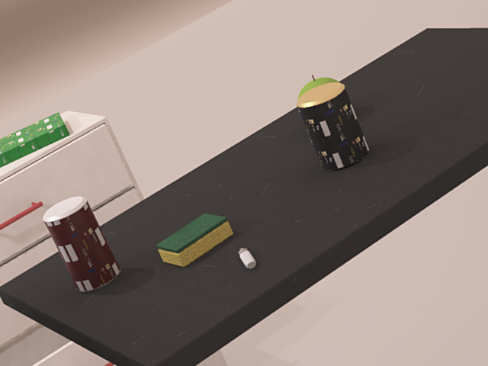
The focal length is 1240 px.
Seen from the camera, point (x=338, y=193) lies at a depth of 1.7 metres.
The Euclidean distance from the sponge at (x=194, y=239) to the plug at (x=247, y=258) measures 0.1 metres.
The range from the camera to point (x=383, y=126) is 1.9 metres.
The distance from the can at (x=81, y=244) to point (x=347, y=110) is 0.4 metres.
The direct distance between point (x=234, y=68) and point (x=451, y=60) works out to 3.6 metres.
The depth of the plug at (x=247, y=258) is 1.6 metres.
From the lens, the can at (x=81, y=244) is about 1.7 metres away.
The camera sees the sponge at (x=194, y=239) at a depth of 1.7 metres.
